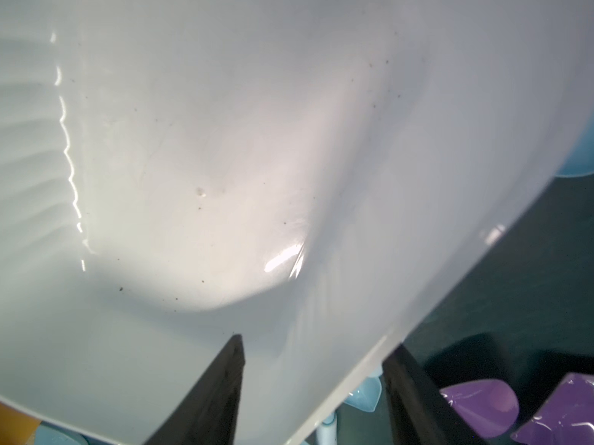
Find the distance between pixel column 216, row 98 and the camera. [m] approx. 0.104 metres
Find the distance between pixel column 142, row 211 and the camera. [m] approx. 0.141 metres
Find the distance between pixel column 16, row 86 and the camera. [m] approx. 0.097 metres
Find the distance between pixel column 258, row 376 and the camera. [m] approx. 0.162 metres
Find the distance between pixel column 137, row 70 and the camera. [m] approx. 0.103 metres
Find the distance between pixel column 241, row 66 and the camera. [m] approx. 0.096 metres
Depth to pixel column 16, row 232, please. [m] approx. 0.126 metres
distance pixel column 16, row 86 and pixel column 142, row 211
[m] approx. 0.064 metres
